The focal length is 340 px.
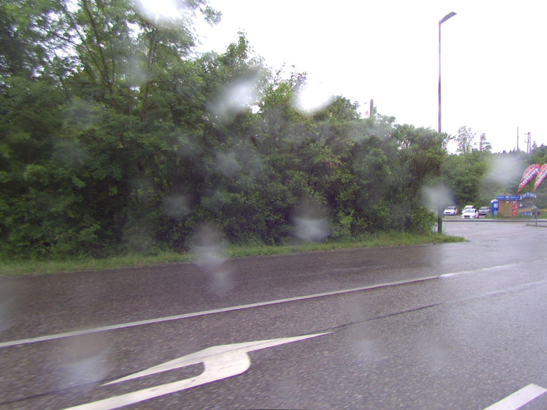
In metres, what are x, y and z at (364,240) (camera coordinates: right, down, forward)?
(3.38, 1.26, 12.44)

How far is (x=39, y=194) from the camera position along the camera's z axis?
8.33m

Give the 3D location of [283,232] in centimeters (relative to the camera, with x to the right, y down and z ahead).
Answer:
(38, 100, 1271)

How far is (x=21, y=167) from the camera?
26.8ft

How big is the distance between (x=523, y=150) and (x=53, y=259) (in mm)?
81753

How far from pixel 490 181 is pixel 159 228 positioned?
227ft

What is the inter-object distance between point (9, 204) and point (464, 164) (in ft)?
252

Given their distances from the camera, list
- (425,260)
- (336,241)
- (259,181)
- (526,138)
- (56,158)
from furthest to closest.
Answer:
(526,138) → (259,181) → (336,241) → (56,158) → (425,260)

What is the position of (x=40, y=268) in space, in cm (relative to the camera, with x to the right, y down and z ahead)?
(-499, 131, 724)

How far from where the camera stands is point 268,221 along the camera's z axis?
1213 centimetres

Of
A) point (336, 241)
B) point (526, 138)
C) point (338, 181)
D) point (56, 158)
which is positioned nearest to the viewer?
point (56, 158)

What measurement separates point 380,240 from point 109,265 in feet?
30.4

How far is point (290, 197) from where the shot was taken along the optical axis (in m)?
12.4

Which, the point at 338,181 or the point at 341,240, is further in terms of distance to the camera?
the point at 338,181

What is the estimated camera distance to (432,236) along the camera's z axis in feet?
47.4

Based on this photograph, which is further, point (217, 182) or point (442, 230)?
point (442, 230)

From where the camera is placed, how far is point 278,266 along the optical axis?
1225cm

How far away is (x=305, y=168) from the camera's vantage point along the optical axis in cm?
1462

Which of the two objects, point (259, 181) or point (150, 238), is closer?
point (150, 238)

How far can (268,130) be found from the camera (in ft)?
41.9

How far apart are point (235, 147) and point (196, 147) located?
60.2 inches

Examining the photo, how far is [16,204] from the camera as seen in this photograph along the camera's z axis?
8.57 metres

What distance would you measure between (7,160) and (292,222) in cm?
852
